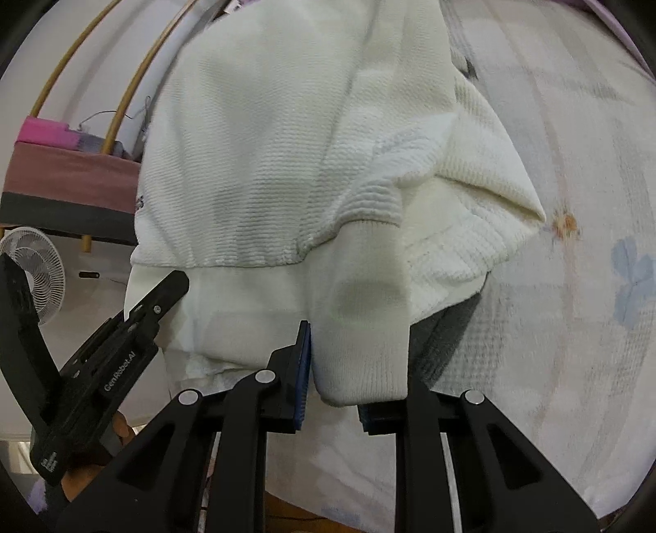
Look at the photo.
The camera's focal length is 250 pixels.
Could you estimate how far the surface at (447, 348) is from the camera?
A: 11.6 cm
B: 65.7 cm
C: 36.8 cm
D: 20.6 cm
D
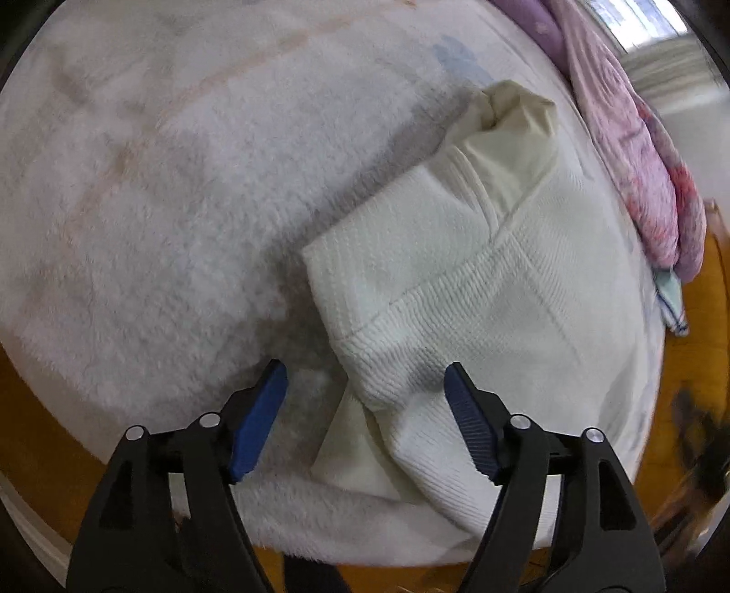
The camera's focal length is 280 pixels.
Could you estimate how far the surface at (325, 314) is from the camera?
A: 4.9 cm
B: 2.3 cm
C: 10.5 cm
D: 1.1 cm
C
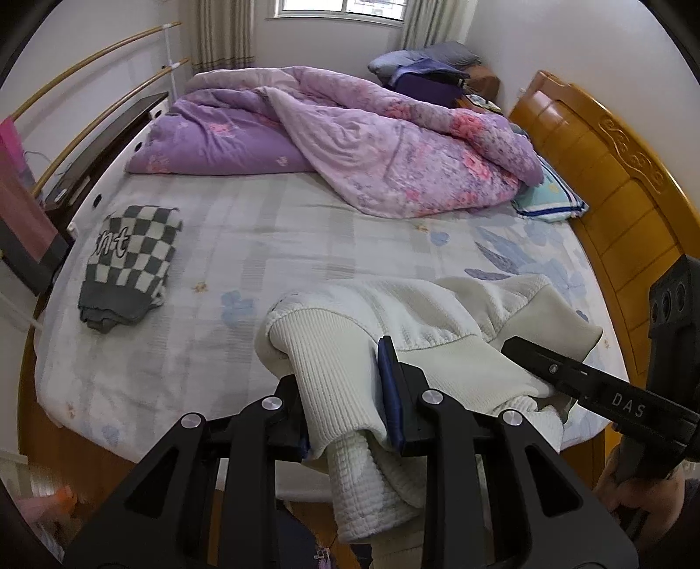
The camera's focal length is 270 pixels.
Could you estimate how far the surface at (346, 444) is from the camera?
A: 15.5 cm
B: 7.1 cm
B
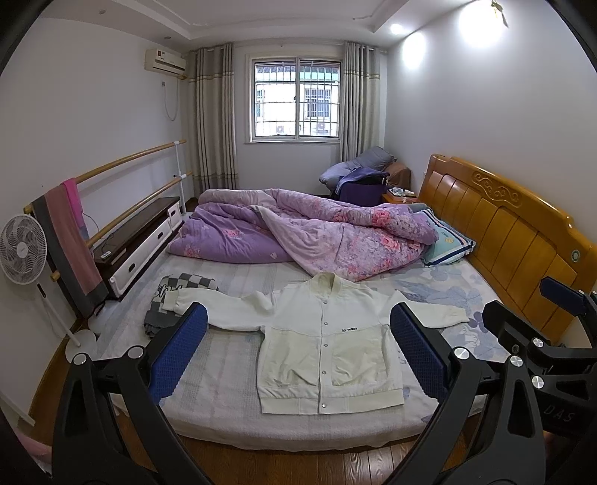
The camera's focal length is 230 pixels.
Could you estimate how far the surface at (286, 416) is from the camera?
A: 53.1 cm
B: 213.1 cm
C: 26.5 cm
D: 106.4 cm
A
